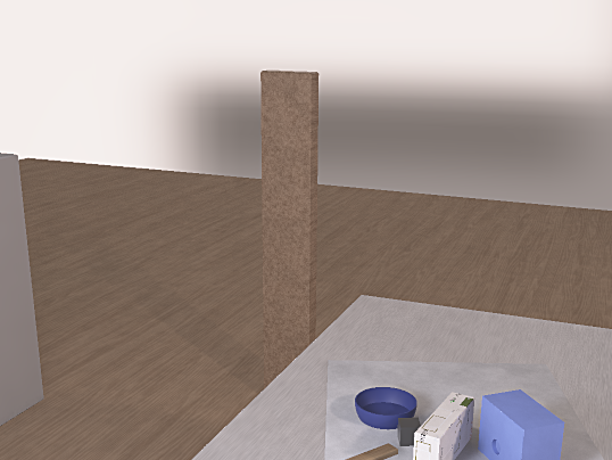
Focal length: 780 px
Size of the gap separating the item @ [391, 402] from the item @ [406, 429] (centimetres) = 1.0
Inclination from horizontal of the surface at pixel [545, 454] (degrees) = 90
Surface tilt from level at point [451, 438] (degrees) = 90
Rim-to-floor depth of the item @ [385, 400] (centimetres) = 1.8
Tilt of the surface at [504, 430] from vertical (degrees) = 0
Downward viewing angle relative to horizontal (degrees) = 15
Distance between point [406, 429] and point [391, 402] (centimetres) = 10.2
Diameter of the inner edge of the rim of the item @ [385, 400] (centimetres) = 7.2
